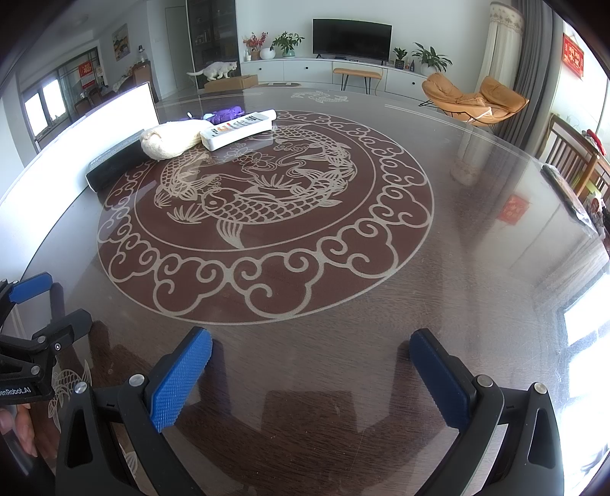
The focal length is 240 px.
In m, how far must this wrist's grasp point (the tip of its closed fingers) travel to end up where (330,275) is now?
0.031

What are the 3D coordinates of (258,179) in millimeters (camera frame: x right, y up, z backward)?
(-44, 72, -194)

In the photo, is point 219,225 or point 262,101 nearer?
point 219,225

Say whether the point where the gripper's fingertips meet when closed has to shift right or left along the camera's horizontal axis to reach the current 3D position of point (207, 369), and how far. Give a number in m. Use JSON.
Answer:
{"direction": "left", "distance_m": 0.053}

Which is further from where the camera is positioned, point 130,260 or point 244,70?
point 244,70

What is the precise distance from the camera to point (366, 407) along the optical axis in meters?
0.092

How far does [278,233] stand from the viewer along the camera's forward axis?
6.09 inches

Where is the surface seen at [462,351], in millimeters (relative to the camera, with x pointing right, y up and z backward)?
(87, -51, -105)

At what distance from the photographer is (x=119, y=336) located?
10.7cm

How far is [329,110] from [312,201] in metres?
0.235

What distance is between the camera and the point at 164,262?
14.1cm

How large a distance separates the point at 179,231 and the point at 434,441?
211 millimetres

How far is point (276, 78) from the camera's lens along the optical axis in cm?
218.3

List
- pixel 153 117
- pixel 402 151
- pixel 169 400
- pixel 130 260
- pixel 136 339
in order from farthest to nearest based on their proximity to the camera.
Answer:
pixel 153 117
pixel 402 151
pixel 130 260
pixel 136 339
pixel 169 400

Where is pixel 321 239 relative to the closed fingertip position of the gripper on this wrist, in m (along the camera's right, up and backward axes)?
(0.007, 0.051, -0.023)

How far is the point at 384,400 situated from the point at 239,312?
8.8 centimetres

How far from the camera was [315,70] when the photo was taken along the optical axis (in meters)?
1.990

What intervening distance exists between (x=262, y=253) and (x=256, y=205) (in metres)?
0.048

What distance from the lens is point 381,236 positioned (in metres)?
0.154

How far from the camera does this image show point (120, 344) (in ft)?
0.343

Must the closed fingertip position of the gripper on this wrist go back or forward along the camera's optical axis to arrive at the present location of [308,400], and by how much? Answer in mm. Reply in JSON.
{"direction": "back", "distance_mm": 34}

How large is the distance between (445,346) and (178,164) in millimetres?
297

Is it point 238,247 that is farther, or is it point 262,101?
point 262,101

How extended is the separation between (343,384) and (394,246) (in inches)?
3.66

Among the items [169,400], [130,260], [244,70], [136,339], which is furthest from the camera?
[244,70]

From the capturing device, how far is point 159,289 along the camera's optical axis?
0.128m

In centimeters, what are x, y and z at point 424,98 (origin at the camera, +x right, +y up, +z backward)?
(125.1, 175.6, -184.3)
